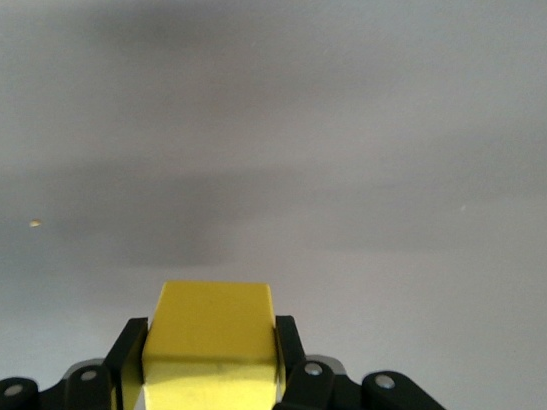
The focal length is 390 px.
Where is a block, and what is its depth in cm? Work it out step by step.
Location: (212, 351)
Edges: (142, 356), (276, 356)
Apparent span = 276 − 142 = 134 px
Physical span ≈ 4.6 cm
Depth = focal length × physical span ÷ apparent span = 390 × 4.6 ÷ 134 = 13.4 cm
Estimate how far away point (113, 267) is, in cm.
30.6
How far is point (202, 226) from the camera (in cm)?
28.2
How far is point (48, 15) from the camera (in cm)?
21.9
